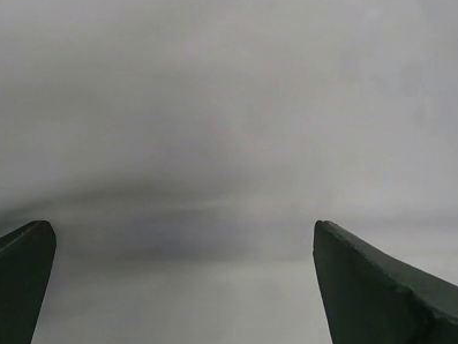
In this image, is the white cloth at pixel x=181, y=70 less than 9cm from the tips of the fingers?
Yes.
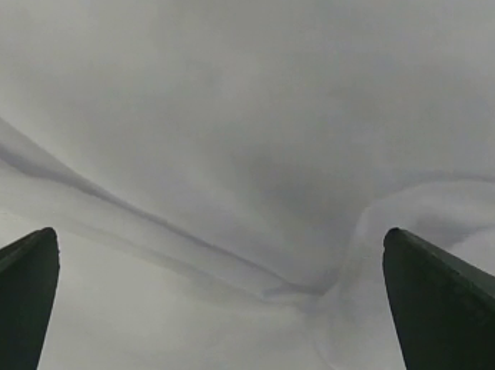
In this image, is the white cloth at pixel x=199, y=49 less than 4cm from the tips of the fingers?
No.
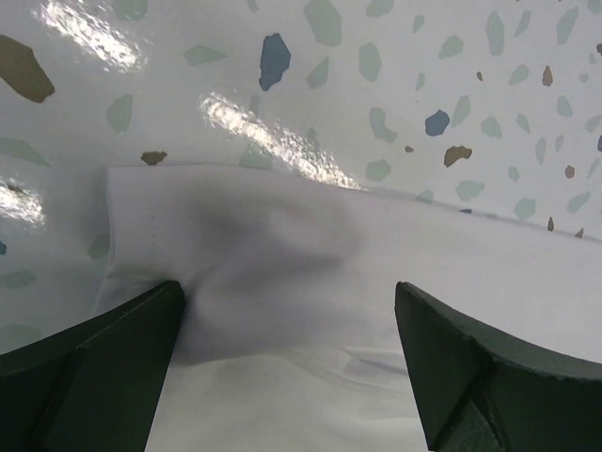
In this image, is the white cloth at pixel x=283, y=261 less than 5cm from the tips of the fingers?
Yes.
